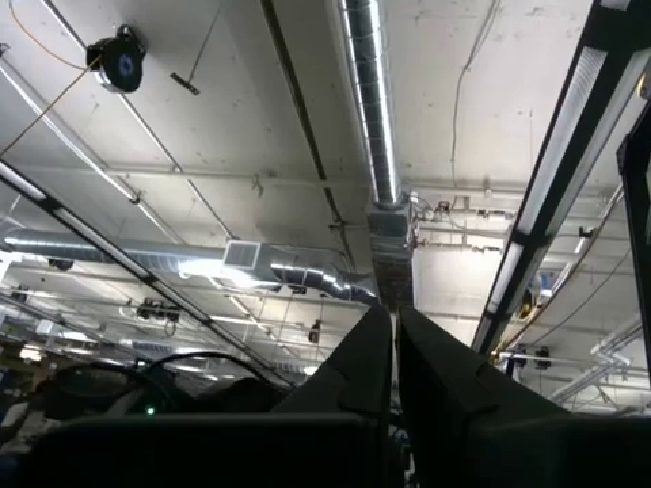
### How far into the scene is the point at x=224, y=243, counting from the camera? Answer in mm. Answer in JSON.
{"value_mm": 3742}

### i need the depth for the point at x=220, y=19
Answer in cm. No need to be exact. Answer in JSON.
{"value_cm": 199}

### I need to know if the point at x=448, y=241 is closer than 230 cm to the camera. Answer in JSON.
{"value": false}

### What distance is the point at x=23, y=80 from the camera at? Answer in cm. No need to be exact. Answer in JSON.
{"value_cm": 252}

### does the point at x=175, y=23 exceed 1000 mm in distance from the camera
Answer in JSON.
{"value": true}

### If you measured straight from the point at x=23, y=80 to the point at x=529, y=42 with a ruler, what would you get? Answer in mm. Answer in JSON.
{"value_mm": 2623}

